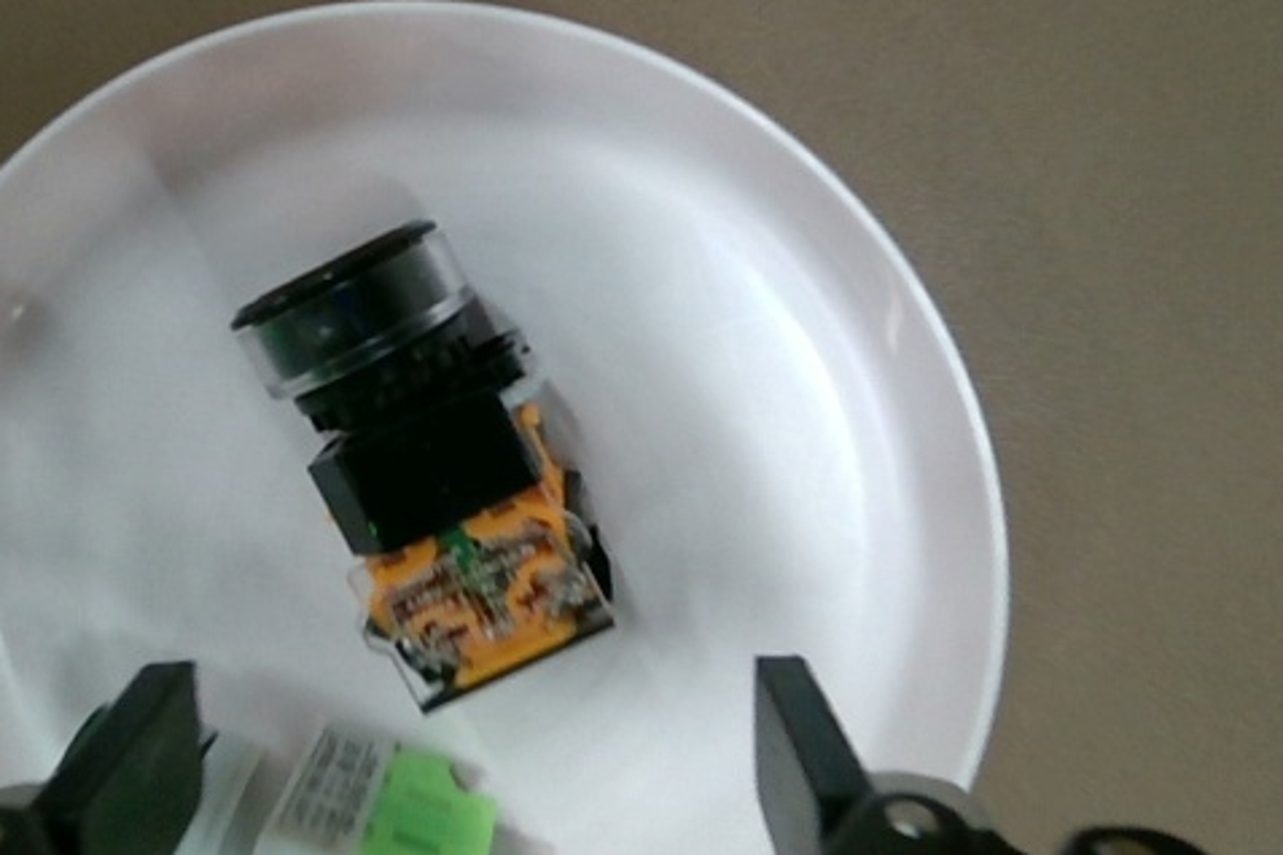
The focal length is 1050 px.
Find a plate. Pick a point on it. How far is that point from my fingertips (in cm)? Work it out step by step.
Where the fingertips would meet: pixel (475, 687), depth ≈ 16.4 cm
Plate: pixel (754, 254), depth ≈ 16.8 cm
Ahead = object depth - fingertip depth = 16.8 - 16.4 = 0.4 cm
Right of the fingertips ≈ 4.5 cm
Down from the fingertips ≈ -6.8 cm
Straight-line distance = √(ahead² + right² + down²) = √(0.4² + 4.5² + (-6.8)²) = 8.2 cm
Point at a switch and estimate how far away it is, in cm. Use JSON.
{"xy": [426, 461], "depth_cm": 15.1}
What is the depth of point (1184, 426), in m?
0.175
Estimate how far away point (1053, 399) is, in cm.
17.5
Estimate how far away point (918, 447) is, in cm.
16.4
